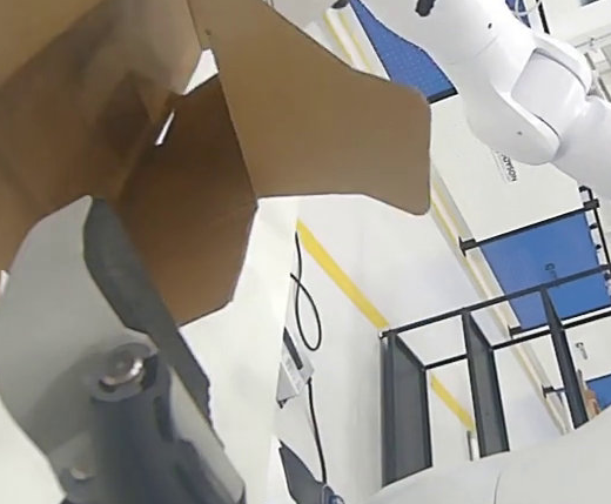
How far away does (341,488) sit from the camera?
184.7 centimetres

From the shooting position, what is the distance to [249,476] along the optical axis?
510 millimetres

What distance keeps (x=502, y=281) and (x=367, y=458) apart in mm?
2409

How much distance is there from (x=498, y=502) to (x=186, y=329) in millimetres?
329

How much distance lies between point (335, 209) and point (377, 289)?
17.03 inches

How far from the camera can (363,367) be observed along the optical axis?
7.421 ft

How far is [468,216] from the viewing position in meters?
4.140

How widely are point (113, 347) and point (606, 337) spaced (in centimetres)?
413.0

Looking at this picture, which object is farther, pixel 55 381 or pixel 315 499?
pixel 315 499

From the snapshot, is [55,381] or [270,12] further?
[270,12]

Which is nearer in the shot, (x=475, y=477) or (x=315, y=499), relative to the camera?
(x=475, y=477)

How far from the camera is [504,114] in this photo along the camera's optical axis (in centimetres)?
50.5

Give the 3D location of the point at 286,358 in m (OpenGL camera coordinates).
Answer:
(-0.050, -0.302, -1.679)

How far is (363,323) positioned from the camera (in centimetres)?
238.3

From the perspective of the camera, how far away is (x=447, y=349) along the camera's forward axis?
2.911m

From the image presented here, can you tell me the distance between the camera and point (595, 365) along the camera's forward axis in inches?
150.15

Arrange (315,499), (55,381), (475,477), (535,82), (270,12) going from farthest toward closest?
(315,499), (475,477), (535,82), (270,12), (55,381)

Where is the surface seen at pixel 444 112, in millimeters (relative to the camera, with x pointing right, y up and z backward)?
(925, 950, -3707)

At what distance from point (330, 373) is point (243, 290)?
4.906 ft

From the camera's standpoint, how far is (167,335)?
0.102 meters

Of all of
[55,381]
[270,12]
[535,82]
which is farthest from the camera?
[535,82]

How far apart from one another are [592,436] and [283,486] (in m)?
0.603

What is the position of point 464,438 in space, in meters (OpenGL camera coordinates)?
(0.822, -0.989, -2.914)
